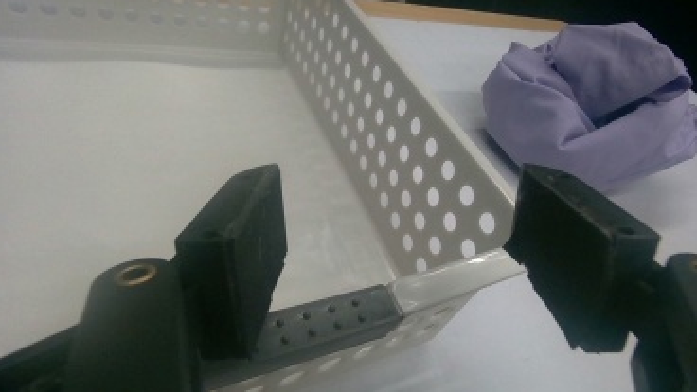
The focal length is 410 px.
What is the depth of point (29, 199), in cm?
19.1
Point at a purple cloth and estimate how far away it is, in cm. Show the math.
Location: (591, 114)
Edge pixels: (564, 30), (619, 184)
Span in the image = sqrt((619 - 564)**2 + (184 - 30)**2) = 164 px
Actual span ~ 11.7 cm
Distance from the camera = focal length * actual span / span in the image = 410 * 11.7 / 164 = 29.2 cm
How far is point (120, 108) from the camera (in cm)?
24.7
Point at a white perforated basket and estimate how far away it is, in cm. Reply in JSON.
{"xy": [154, 93], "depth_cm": 26.4}
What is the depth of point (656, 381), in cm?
6.8
